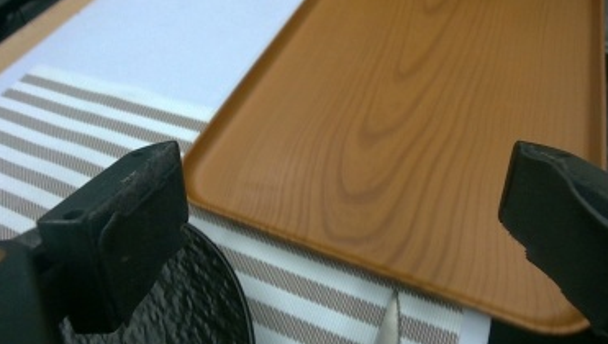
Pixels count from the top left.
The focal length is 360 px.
the thin pale blade-like strip z-depth - 18.3 centimeters
foreground pick, the plate at pixel (x=192, y=318) vs pixel (x=530, y=92) - The plate at pixel (x=192, y=318)
pixel (x=567, y=315) distance from lens - 17.6 centimeters
